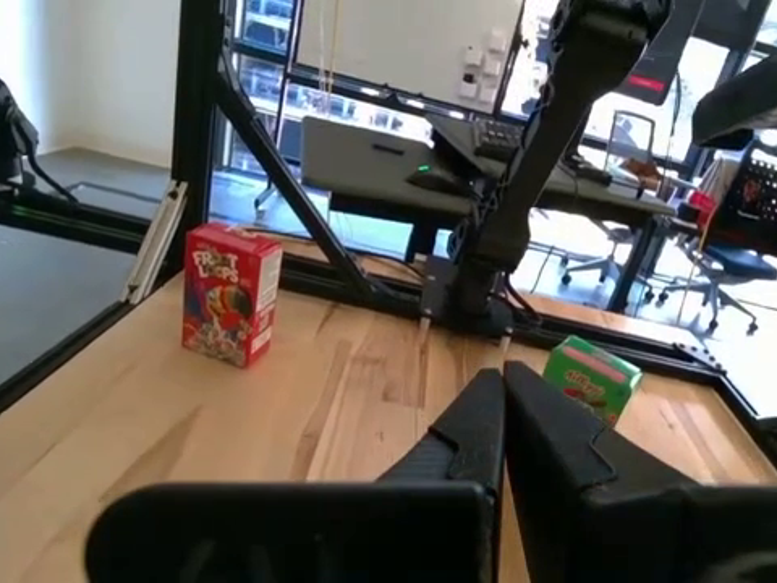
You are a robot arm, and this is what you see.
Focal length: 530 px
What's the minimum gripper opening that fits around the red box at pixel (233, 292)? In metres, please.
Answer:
0.081 m
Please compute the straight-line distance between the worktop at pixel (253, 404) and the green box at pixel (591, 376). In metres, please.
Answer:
0.295 m
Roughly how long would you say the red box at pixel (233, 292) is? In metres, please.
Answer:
0.127 m
